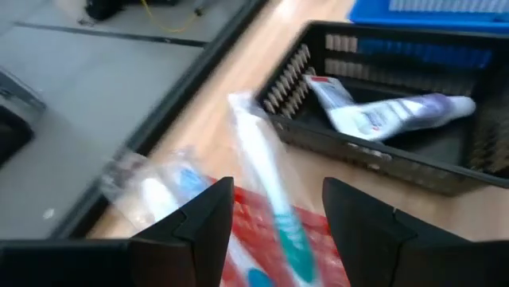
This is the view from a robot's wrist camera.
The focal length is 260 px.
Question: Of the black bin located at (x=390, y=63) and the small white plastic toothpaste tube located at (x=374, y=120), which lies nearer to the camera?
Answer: The small white plastic toothpaste tube.

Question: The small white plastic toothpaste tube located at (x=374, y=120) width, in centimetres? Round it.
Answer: 2 centimetres.

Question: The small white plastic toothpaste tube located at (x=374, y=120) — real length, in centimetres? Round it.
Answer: 10 centimetres.

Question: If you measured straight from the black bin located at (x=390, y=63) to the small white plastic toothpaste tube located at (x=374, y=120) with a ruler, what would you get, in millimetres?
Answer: 64 millimetres.

